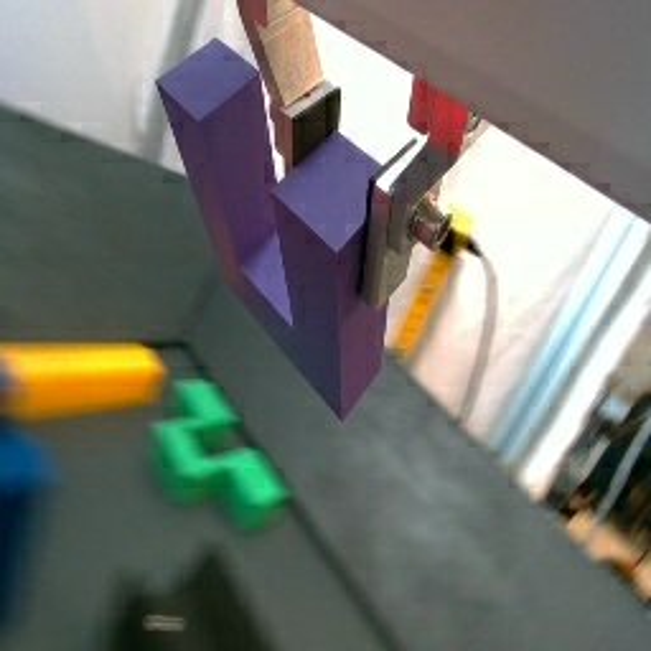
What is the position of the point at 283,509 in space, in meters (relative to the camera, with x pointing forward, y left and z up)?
(0.478, 0.041, -0.164)

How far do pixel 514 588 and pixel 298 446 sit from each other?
272mm

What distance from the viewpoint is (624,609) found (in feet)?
1.302

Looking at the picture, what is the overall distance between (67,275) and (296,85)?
18.19 inches

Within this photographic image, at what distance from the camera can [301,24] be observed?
11.8 centimetres

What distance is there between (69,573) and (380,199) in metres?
0.335

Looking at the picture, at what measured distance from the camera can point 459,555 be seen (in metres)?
0.441

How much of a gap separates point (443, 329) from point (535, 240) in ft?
0.511

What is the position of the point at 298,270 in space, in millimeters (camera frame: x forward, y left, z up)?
(139, 7, 15)

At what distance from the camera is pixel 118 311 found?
20.86 inches

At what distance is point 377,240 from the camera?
0.385 feet

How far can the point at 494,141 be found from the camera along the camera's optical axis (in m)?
0.573

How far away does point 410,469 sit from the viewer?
48.9 centimetres

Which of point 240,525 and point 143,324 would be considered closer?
point 240,525

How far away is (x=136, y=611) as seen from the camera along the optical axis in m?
0.273

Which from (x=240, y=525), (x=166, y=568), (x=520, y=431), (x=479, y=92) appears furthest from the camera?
(x=520, y=431)

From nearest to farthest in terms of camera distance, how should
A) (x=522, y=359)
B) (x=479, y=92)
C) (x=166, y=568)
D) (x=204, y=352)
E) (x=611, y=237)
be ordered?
(x=479, y=92) < (x=166, y=568) < (x=611, y=237) < (x=522, y=359) < (x=204, y=352)

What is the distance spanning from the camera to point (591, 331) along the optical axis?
473mm

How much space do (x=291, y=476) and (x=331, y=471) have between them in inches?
2.05

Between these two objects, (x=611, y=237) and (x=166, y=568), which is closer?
(x=166, y=568)

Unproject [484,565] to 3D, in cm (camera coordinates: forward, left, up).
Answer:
(43.3, -18.3, -19.5)

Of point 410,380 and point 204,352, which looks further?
point 204,352

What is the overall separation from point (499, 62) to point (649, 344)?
3.039 meters
